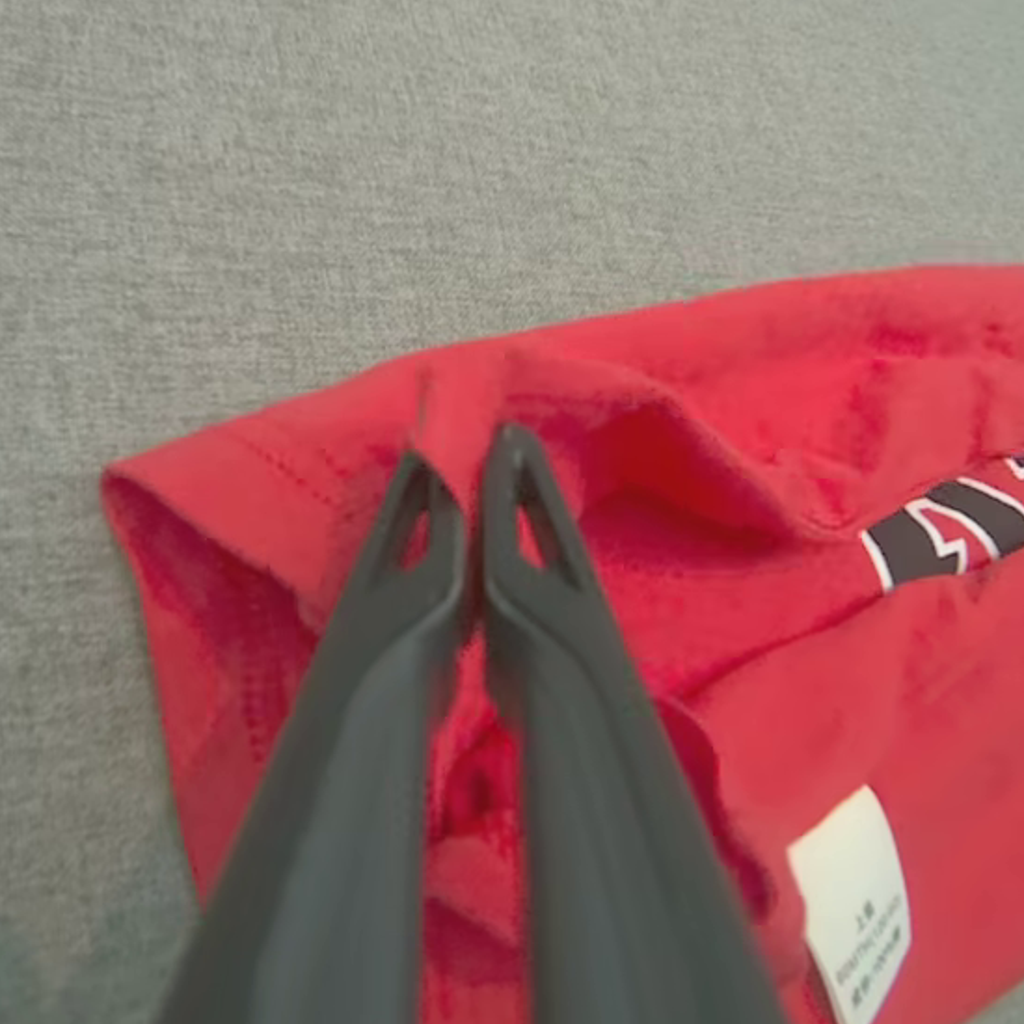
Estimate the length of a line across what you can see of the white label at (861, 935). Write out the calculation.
Physical span ≈ 3.3 cm
Edge pixels: (833, 810), (878, 1009)
Span in pixels = √((878 − 833)² + (1009 − 810)²) = 204 px
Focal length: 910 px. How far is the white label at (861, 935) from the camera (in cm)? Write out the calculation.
Distance from the camera = focal length × physical span ÷ span in pixels = 910 × 3.3 ÷ 204 = 14.7 cm
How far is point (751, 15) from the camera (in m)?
0.267
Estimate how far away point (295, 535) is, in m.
0.127
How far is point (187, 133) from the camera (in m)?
0.160
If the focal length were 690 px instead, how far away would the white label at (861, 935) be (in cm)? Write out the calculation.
Distance from the camera = focal length × physical span ÷ span in pixels = 690 × 3.3 ÷ 204 = 11.2 cm
